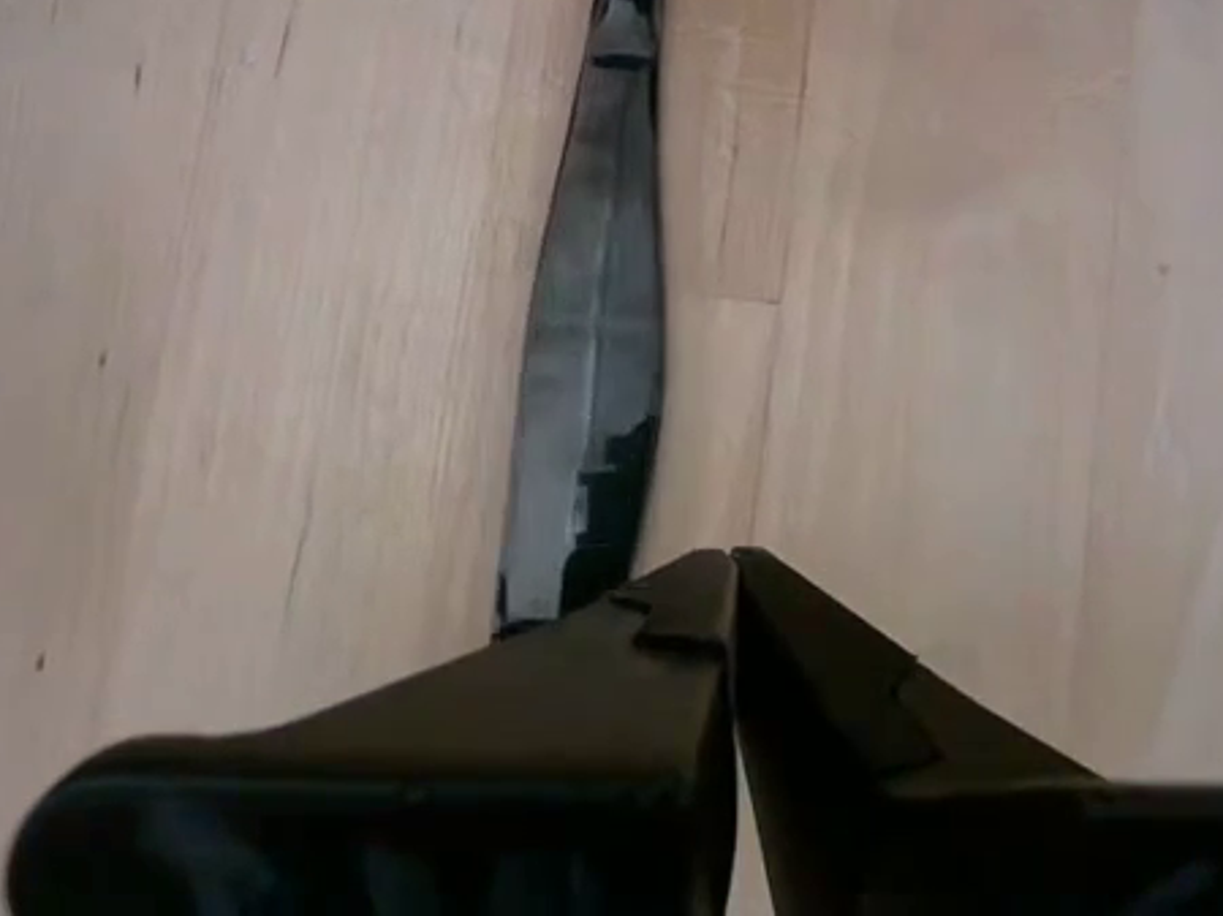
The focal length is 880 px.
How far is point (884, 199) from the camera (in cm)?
13.4
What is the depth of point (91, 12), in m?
0.144
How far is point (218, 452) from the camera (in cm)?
13.3
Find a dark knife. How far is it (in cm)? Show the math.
Pixel: (593, 341)
Edges: (536, 281), (661, 295)
Span in the image = sqrt((661 - 536)^2 + (295 - 281)^2) = 126 px
Physical span ≈ 1.9 cm
Depth = focal length * physical span / span in the image = 880 * 1.9 / 126 = 13.3 cm
